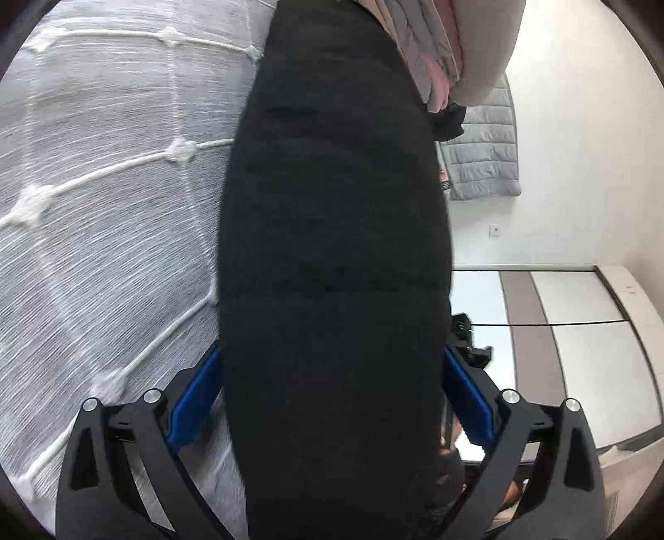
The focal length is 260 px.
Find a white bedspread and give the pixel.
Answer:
(104, 208)

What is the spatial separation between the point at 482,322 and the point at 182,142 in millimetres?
1884

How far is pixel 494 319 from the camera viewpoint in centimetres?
150.7

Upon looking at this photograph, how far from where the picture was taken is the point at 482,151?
1.563 m

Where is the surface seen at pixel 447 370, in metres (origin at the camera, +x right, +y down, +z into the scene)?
(0.048, 0.041, 0.091)

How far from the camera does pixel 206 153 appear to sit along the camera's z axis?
10.8 cm

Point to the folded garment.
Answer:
(336, 249)

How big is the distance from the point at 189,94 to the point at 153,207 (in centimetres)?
6.4

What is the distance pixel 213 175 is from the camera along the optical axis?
0.114 m

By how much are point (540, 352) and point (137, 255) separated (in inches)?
68.41

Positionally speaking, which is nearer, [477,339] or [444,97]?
[444,97]

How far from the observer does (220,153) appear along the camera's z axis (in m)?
0.117

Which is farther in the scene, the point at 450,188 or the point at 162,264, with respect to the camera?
the point at 450,188

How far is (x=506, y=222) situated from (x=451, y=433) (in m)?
2.160

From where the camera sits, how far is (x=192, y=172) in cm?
10.2

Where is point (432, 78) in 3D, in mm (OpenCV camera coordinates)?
(319, -594, 583)

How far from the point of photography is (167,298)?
91 mm

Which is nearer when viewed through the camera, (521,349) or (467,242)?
(521,349)

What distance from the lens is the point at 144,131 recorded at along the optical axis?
74 mm
